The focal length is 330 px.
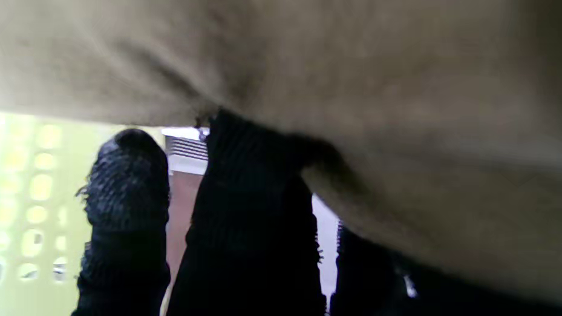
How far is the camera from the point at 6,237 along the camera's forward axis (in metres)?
0.203

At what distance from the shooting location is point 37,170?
216 mm

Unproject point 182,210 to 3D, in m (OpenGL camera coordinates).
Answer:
(-0.162, -0.086, -0.549)

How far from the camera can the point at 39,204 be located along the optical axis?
213 mm

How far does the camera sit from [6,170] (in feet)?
0.688

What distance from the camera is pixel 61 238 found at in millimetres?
217

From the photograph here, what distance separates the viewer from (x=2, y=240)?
202 mm

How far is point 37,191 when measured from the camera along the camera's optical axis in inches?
8.43

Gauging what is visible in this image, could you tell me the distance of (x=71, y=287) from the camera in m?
0.216

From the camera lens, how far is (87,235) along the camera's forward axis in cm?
22.8

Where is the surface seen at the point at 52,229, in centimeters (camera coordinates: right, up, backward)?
(-15.0, -4.7, -21.5)
